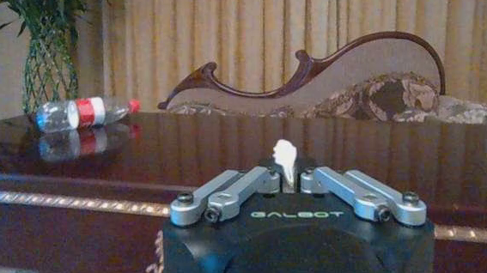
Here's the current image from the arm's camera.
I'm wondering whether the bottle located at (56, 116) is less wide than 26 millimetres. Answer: nope
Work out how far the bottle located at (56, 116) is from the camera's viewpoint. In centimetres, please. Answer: 68
